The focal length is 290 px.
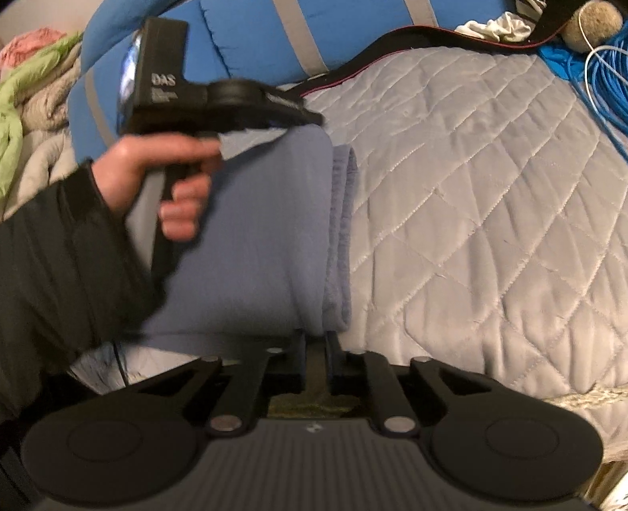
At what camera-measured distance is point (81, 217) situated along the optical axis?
15.3 cm

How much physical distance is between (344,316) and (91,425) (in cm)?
15.0

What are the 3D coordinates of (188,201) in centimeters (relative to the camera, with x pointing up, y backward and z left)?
(4.1, -20.6, 9.4)

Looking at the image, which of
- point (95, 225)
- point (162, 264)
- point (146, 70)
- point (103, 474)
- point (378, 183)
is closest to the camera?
point (103, 474)

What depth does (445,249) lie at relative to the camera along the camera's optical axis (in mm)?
179

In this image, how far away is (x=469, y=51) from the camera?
12.56 inches

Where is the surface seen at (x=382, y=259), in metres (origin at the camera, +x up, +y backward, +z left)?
(-0.003, -0.195, -0.046)

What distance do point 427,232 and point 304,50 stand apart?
0.45m

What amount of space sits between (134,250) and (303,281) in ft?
0.41

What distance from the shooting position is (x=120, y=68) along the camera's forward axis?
520 mm

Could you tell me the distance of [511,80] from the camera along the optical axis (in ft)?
0.85

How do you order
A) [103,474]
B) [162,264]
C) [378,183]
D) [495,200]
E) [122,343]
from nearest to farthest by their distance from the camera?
[103,474], [495,200], [162,264], [378,183], [122,343]

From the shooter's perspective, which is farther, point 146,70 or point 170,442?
point 146,70

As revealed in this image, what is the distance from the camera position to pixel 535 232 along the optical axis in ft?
0.51

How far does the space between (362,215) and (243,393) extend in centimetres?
18.3

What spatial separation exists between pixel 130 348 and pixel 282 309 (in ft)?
0.67

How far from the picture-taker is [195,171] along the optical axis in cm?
20.8

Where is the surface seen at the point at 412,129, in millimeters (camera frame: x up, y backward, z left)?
(127, -267, -99)

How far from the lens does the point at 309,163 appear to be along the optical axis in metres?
0.21

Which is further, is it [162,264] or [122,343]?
[122,343]

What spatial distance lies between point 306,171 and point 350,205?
4.7 centimetres

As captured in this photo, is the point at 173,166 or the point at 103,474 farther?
the point at 173,166

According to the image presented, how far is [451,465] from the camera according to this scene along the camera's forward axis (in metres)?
0.04
